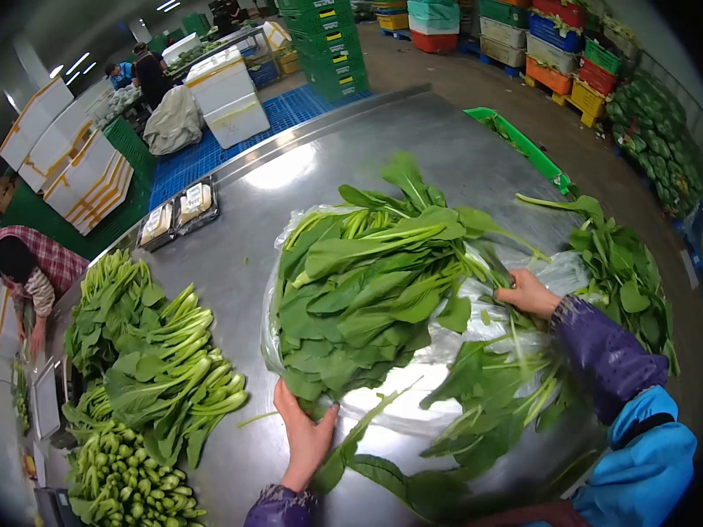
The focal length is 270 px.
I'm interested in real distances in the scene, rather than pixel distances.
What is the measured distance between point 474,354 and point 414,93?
79.6 cm

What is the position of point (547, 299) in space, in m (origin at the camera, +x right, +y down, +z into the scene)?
(0.295, 0.051, 0.326)

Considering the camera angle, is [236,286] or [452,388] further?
[236,286]

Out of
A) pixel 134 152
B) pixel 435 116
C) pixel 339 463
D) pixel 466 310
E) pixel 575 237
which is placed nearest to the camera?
pixel 466 310

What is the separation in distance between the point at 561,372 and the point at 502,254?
26.3 cm

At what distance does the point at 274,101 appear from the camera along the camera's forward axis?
2.150 m

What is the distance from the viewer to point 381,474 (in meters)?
0.324

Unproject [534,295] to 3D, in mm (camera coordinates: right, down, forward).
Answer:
(281, 48, 345)

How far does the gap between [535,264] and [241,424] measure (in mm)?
638

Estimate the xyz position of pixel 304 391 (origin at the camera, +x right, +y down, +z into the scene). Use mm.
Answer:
(-65, 180, 348)

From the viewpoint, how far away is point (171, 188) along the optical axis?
5.691 feet

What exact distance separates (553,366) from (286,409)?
45.9 cm

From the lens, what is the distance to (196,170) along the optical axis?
1.780 metres

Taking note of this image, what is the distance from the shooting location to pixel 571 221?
489mm

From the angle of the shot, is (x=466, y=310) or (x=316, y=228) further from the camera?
(x=316, y=228)

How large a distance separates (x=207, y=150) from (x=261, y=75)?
1277mm

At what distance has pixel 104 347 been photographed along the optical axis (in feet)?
1.460

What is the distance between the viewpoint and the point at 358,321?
319 millimetres

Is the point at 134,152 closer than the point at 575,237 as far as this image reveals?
No

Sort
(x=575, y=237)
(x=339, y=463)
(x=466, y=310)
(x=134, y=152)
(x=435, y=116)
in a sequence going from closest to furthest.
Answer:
(x=466, y=310)
(x=339, y=463)
(x=575, y=237)
(x=435, y=116)
(x=134, y=152)

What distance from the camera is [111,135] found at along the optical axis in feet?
4.367

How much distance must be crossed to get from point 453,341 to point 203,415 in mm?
473

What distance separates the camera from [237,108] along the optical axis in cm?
161.1
